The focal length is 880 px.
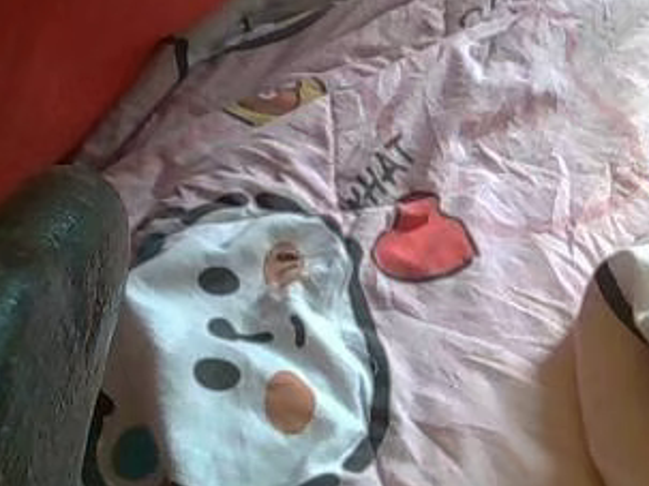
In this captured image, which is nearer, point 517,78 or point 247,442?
point 247,442

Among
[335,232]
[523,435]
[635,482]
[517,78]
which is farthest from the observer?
[517,78]

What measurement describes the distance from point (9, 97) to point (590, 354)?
0.972 feet

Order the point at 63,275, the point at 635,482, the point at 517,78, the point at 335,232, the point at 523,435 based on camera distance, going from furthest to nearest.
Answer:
the point at 517,78 > the point at 335,232 > the point at 523,435 > the point at 635,482 > the point at 63,275

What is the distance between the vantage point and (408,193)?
533 millimetres

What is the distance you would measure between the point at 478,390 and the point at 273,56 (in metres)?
0.322

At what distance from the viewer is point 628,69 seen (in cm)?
62.4

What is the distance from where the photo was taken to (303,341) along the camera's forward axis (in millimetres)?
458

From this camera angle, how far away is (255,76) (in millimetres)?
636

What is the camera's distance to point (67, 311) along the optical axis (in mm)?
80

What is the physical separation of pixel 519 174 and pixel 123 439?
0.291 meters

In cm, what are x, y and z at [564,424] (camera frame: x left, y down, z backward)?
(-11.8, 9.0, -43.3)

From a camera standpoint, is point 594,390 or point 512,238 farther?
point 512,238

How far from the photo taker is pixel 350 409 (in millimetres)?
439

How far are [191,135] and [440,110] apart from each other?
16.7 cm

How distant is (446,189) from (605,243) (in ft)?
0.329

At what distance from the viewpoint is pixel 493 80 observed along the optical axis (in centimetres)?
57.7

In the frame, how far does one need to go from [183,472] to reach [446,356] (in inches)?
5.89

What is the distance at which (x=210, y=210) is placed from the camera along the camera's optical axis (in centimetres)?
50.7

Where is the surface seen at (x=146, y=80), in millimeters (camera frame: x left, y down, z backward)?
(134, -122, -648)

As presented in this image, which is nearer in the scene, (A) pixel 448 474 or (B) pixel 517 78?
(A) pixel 448 474

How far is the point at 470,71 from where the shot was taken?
57.8 centimetres

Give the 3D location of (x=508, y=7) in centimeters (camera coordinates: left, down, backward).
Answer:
(-14.0, -17.9, -65.0)
